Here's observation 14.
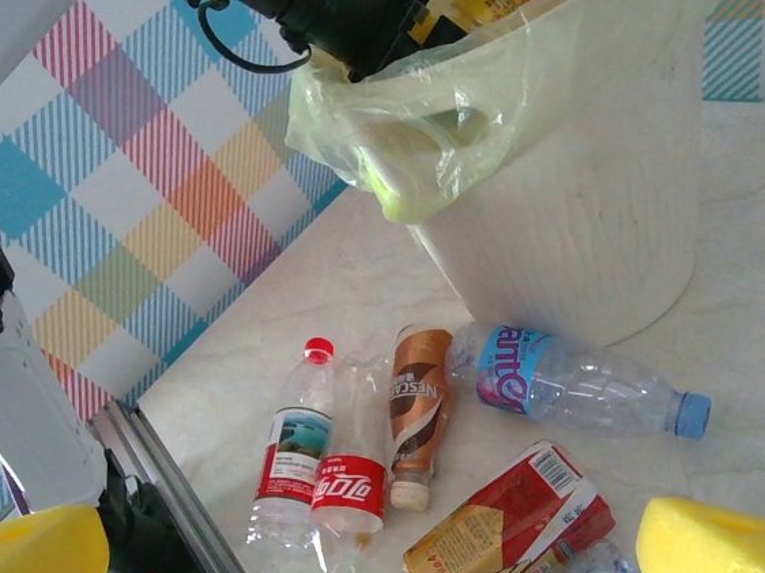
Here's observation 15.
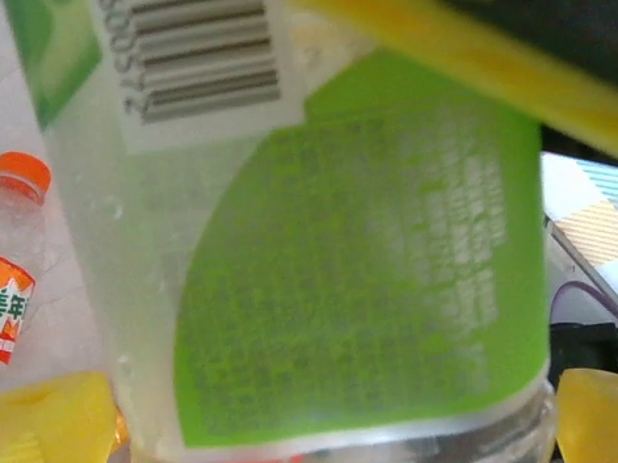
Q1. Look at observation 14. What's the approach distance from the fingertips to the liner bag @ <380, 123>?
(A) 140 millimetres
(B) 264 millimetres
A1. B

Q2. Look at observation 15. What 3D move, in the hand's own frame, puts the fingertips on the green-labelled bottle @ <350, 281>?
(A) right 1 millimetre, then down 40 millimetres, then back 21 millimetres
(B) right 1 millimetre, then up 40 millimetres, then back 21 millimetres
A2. B

